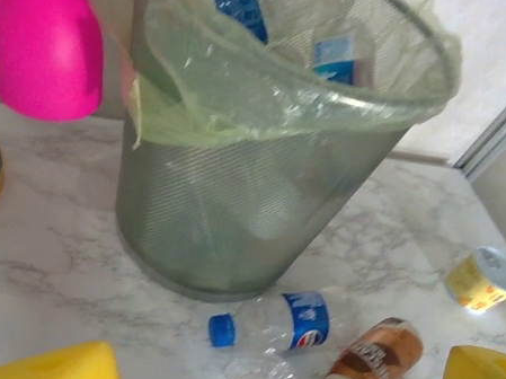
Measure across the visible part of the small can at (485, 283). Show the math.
Physical span ~ 7.1 cm
Edges: (465, 260), (502, 301)
Span in the image = sqrt((502 - 465)**2 + (301 - 260)**2) = 55 px
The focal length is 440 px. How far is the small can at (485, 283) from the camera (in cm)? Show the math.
Distance = focal length * physical span / span in the image = 440 * 7.1 / 55 = 56.8 cm
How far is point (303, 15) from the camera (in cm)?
45.4
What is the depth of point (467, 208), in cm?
78.5
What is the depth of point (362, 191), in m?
0.693
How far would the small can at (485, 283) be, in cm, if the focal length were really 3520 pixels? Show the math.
Distance = focal length * physical span / span in the image = 3520 * 7.1 / 55 = 454.4 cm
